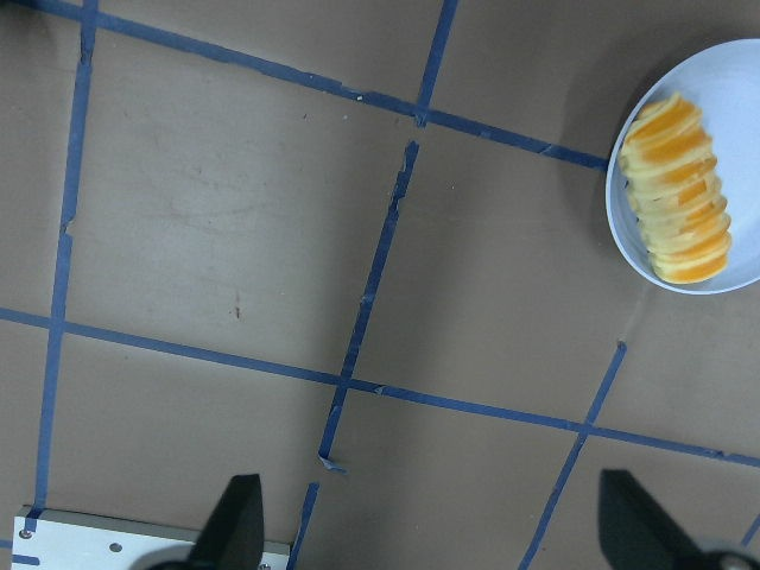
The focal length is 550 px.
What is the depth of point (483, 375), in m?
0.499
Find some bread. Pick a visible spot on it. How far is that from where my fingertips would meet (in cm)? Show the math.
Where the fingertips would meet: pixel (425, 484), depth ≈ 16.0 cm
Bread: pixel (669, 160), depth ≈ 39.9 cm
Forward = object depth − fingertip depth = 39.9 − 16.0 = 23.9 cm
Right of the fingertips ≈ 19.5 cm
Down from the fingertips ≈ -14.8 cm
Total distance = √(forward² + right² + down²) = √(23.9² + 19.5² + (-14.8)²) = 34.2 cm
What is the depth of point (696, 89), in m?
0.423
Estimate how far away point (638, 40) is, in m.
0.412
